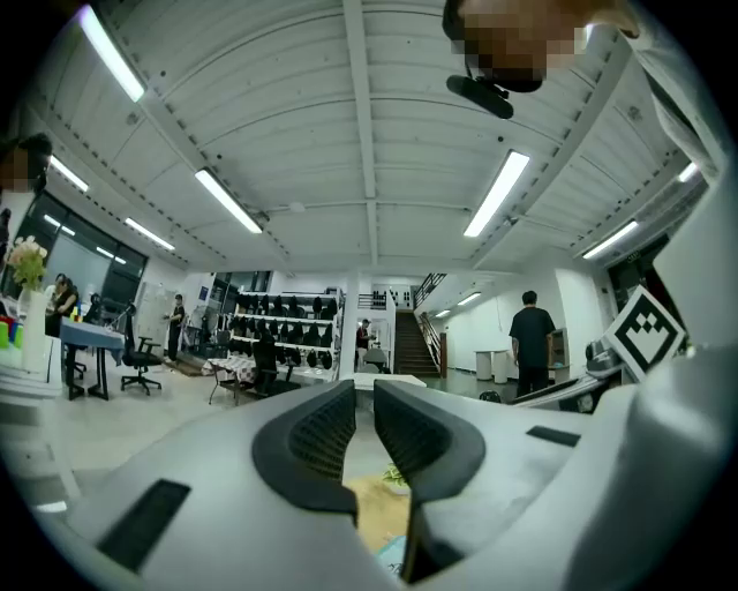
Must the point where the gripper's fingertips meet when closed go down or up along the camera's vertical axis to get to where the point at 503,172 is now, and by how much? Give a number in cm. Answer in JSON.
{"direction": "up", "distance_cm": 112.6}

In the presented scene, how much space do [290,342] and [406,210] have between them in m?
2.678

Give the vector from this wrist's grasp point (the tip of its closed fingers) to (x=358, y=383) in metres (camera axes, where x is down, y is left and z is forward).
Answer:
(0.761, 0.092, 1.385)

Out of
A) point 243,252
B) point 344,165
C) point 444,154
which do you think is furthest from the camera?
point 243,252

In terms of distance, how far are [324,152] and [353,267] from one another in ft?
7.163

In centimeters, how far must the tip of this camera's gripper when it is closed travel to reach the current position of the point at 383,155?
206.5

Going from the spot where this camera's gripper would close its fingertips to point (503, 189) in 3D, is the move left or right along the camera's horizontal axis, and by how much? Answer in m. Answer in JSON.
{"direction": "right", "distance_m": 1.290}

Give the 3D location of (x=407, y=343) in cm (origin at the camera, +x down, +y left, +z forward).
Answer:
(146.6, -122.1, 509.9)

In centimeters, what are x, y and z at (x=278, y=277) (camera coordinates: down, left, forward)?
(-61.7, 313.9, 577.5)

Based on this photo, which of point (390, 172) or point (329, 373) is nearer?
point (390, 172)

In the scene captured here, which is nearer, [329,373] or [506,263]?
[329,373]

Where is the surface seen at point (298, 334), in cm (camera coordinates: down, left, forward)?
(63.3, 111.5, 267.2)

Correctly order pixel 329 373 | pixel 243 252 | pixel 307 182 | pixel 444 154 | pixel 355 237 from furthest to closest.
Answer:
1. pixel 243 252
2. pixel 355 237
3. pixel 329 373
4. pixel 307 182
5. pixel 444 154

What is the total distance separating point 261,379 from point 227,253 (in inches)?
125.90

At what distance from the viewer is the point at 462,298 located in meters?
4.628

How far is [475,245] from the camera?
287.1 centimetres

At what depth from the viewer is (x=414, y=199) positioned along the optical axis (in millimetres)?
2063

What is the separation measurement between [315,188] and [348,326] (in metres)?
2.263

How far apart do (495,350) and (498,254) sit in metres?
2.557

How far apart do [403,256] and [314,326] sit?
217.5 cm

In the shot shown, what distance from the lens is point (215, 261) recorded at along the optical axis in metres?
3.678

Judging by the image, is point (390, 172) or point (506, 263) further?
point (506, 263)

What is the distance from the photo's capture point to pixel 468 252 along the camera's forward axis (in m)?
3.121

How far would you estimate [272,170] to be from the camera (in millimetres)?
1649

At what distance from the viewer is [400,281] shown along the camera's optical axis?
5.516 meters

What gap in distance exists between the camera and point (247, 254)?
354.5 cm

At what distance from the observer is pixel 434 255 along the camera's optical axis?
337.8 centimetres
